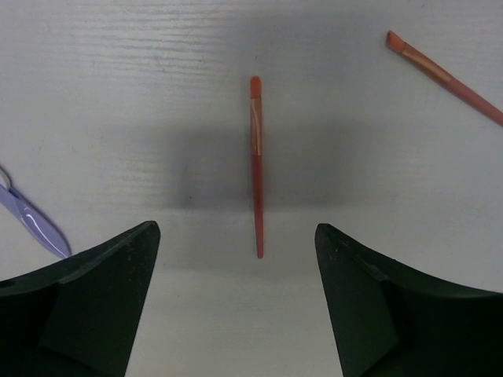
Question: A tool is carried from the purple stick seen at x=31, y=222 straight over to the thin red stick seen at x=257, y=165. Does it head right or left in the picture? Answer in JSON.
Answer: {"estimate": "right"}

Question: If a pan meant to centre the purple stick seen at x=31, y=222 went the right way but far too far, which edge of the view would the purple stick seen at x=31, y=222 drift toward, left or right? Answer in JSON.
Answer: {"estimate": "right"}

